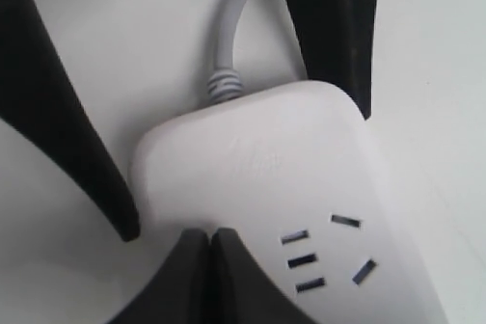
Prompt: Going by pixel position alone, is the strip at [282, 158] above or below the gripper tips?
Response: The strip at [282, 158] appears above the gripper tips in the camera image.

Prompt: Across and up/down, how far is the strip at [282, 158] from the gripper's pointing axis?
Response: Shift 0.019 m right and 0.031 m up.

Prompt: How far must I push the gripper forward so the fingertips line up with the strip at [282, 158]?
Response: Around 0.012 m to go.

